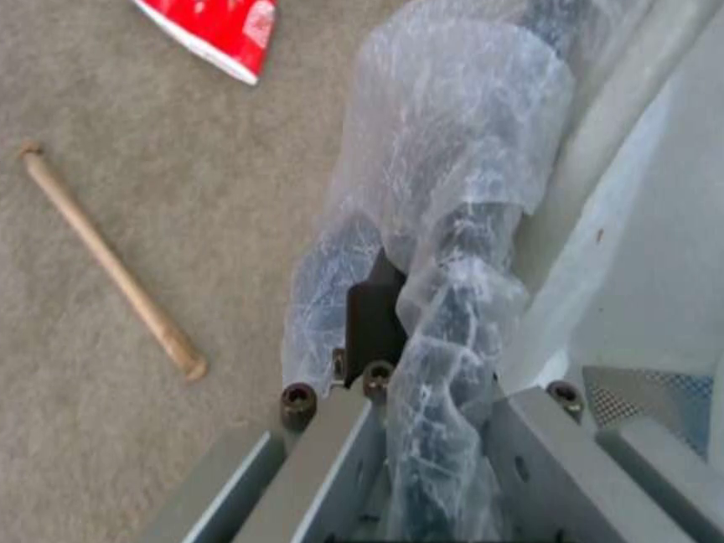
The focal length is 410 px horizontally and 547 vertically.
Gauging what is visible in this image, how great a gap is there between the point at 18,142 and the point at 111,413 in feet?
0.767

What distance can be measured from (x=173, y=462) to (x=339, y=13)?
391 millimetres

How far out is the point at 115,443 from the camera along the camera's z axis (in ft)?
1.157

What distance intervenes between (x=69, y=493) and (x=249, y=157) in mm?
276

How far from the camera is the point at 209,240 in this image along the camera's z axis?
1.307 ft

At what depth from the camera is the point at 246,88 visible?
1.437ft

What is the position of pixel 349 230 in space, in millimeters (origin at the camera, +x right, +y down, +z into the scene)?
(-5, -12, 157)

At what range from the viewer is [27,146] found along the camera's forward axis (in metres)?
0.406

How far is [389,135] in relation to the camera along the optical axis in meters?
0.146

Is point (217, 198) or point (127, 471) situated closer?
point (127, 471)

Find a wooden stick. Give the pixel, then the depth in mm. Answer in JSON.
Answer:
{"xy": [111, 261], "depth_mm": 383}

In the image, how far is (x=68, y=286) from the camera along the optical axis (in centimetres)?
37.9

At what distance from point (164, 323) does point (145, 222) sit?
0.082 metres

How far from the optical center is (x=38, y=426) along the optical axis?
13.78 inches

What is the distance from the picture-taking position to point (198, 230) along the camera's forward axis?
0.400m

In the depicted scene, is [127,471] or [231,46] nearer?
[127,471]

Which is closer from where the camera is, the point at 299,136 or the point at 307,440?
the point at 307,440

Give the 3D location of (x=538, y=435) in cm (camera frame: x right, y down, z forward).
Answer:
(3.6, 2.5, 8.2)
